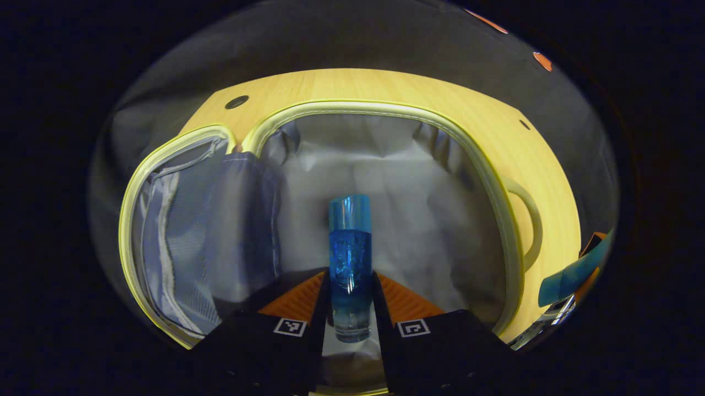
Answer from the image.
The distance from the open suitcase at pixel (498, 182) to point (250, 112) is 41.0cm.
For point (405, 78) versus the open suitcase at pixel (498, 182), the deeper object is point (405, 78).
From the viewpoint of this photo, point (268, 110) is 26.4cm away.
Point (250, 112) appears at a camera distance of 26.4cm.
